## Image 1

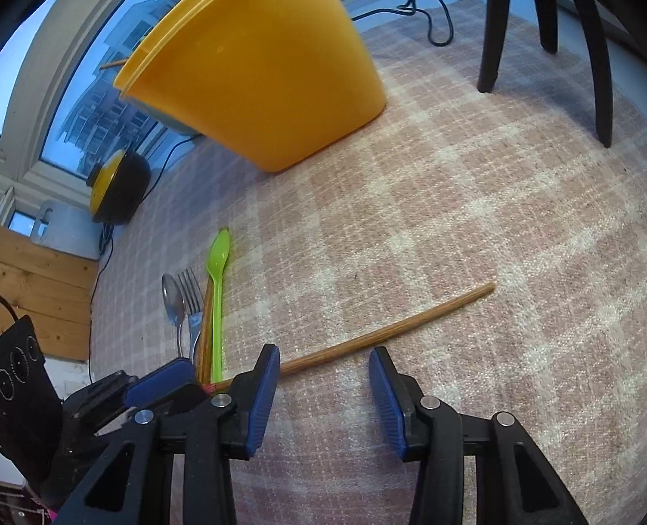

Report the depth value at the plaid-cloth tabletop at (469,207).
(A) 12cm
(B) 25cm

(A)

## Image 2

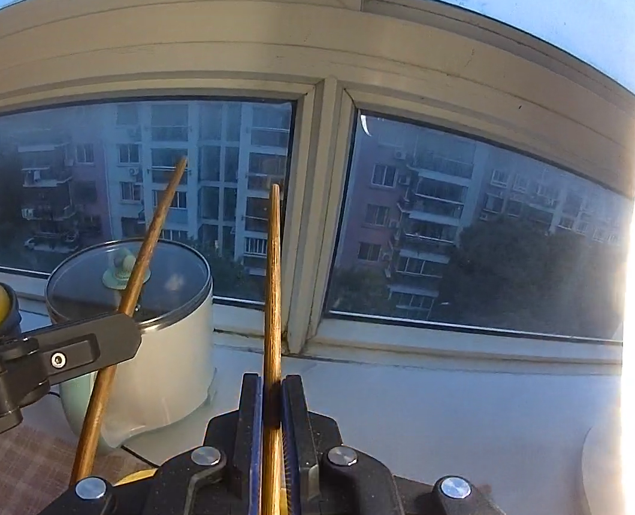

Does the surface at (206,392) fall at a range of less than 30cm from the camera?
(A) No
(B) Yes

(A)

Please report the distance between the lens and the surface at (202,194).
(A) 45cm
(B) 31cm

(A)

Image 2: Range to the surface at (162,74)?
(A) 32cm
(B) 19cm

(A)

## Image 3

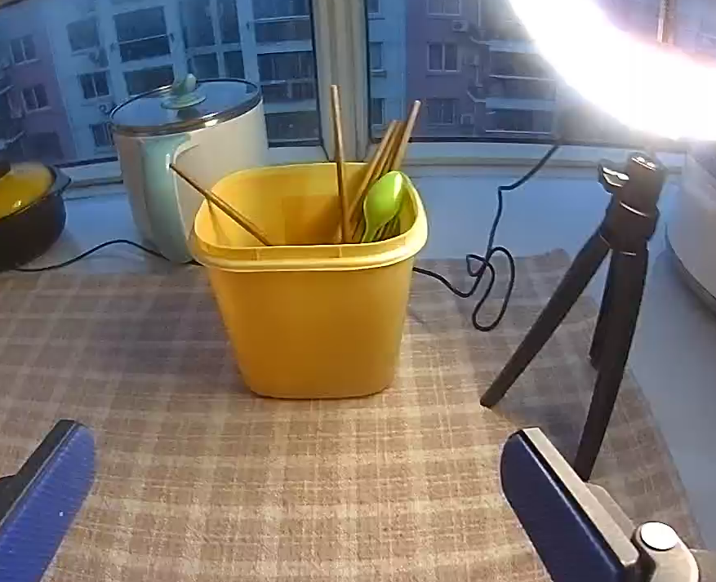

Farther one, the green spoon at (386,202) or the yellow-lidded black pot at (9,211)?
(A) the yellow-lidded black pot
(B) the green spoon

(A)

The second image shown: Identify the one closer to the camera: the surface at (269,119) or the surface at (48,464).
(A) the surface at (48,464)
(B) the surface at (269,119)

(A)

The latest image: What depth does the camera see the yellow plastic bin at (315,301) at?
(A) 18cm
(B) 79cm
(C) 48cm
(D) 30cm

(D)

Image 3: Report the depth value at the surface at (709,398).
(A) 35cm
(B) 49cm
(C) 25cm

(A)

